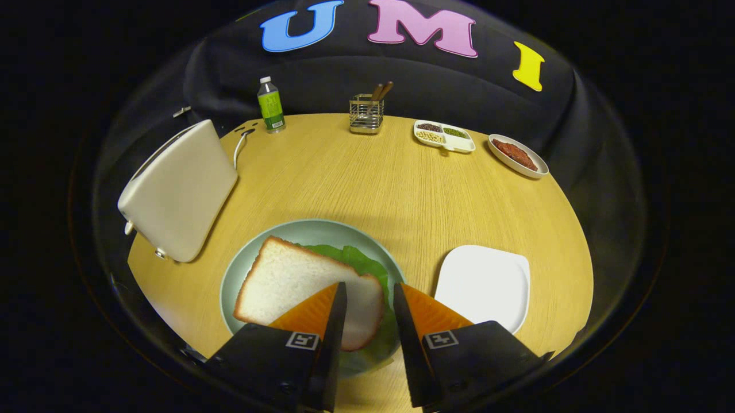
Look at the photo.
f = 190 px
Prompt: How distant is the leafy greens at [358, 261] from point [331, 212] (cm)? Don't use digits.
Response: eleven centimetres

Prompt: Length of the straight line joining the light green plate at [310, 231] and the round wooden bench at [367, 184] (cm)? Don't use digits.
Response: fourteen centimetres

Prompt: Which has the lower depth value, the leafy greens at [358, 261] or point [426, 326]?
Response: point [426, 326]

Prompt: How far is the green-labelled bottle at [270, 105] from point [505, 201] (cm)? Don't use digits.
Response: sixty-three centimetres

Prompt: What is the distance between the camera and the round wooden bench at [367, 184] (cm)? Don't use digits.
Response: thirty-one centimetres

